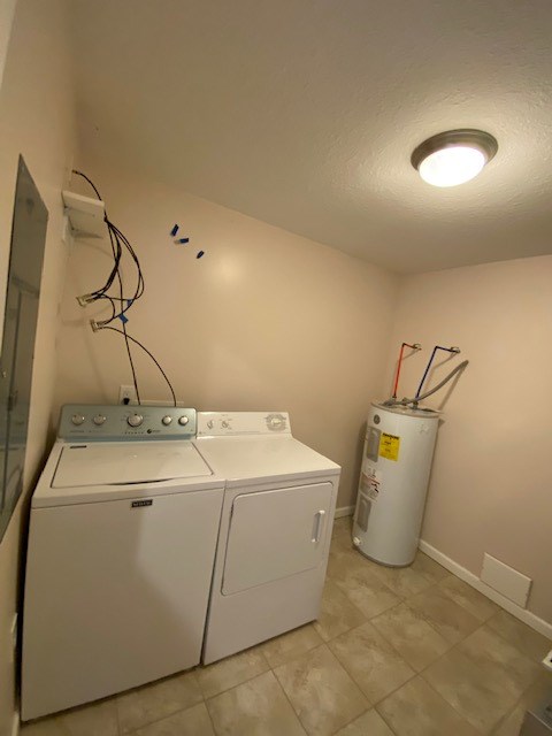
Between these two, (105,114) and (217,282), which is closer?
(105,114)

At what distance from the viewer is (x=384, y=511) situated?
209 centimetres

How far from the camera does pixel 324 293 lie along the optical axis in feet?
7.54

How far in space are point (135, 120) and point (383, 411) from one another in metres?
2.12

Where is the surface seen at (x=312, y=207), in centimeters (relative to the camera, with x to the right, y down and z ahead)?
(21, -94, 170)

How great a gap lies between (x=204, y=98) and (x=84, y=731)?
91.3 inches

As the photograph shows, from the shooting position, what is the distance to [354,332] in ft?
8.23

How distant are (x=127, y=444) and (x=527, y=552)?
248cm

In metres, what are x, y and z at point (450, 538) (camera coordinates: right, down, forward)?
(1.33, 1.30, 2.21)

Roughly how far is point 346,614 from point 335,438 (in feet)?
3.88

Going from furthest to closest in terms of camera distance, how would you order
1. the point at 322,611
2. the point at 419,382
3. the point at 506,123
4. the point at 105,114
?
the point at 419,382
the point at 322,611
the point at 105,114
the point at 506,123

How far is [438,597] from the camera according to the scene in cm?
192

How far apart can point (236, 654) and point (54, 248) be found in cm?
194

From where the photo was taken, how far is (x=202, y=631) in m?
1.28

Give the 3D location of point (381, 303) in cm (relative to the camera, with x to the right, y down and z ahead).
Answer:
(95, -59, 263)

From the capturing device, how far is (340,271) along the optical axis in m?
2.36

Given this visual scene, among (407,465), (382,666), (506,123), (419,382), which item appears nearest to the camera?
(506,123)

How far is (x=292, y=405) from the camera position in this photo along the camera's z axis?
229 cm

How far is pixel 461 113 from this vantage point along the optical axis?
94 cm

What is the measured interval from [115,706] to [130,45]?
7.65 ft

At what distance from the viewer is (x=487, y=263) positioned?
213 cm

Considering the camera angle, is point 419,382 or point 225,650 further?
point 419,382

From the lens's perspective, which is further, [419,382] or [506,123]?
[419,382]
